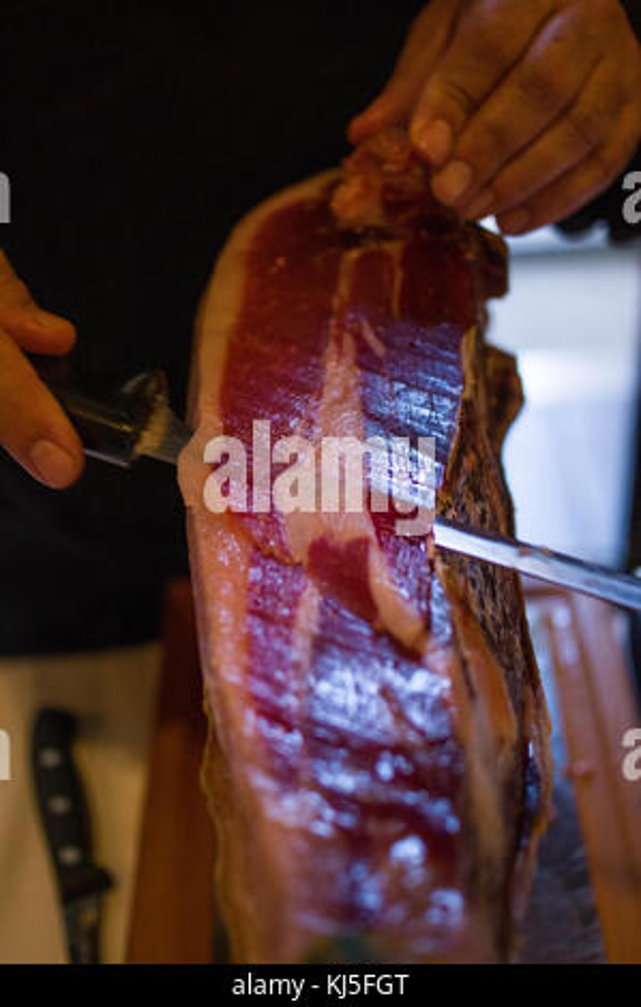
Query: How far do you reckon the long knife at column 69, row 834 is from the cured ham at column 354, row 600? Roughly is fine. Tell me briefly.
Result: About 36 cm apart.
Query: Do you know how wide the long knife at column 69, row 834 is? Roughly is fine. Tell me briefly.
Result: It's about 3 cm across.
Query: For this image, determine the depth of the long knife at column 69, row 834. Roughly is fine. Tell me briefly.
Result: Close to 84 cm.
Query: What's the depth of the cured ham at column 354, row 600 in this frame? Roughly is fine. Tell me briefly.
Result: The cured ham at column 354, row 600 sits about 61 cm away.
